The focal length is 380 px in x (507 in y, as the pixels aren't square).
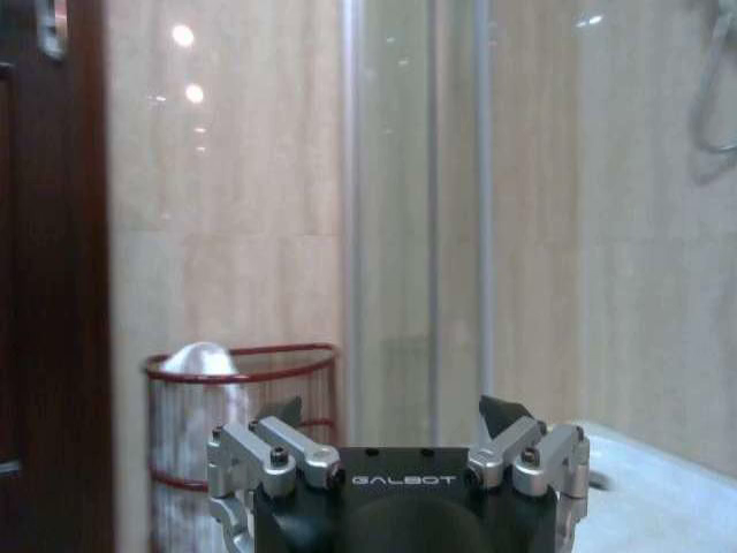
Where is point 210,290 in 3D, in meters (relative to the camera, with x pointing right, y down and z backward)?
(-0.370, 0.015, -0.843)

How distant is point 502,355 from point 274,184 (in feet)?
2.433

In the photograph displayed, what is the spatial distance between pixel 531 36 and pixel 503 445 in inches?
50.76

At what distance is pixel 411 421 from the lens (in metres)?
1.003

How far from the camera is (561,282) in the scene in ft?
3.977

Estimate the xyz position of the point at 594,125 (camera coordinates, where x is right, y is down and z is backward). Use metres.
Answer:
(0.717, -0.381, -1.201)

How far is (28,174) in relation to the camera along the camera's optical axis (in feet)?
2.629

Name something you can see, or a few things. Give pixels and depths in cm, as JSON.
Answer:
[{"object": "hamper", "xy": [198, 426], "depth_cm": 64.9}]

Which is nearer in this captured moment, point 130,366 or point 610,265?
point 130,366

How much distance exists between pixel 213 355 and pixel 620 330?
113.0cm

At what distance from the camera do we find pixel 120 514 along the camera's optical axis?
780 mm

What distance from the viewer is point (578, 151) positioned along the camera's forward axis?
1239mm

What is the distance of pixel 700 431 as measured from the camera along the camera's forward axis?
94.4 centimetres

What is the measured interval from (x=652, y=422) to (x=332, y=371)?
2.977 feet

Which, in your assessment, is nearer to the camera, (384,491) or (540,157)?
(384,491)

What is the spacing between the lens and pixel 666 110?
102.5 cm

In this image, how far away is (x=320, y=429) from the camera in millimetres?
897

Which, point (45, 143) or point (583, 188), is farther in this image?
point (583, 188)
